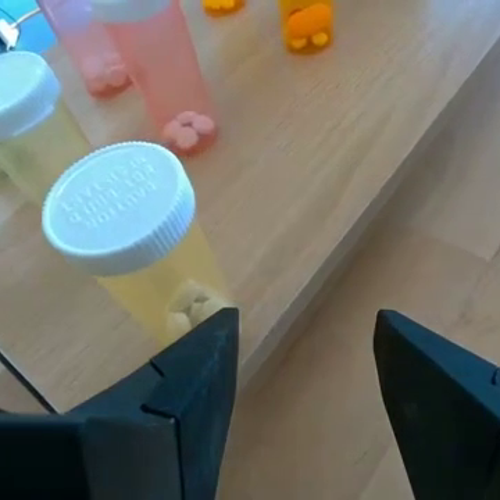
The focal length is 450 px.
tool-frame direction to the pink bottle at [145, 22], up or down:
up
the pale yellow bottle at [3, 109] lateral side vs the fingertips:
left
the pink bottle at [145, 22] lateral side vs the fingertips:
left
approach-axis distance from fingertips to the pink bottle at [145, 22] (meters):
0.055
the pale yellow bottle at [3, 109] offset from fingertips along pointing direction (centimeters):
1.1
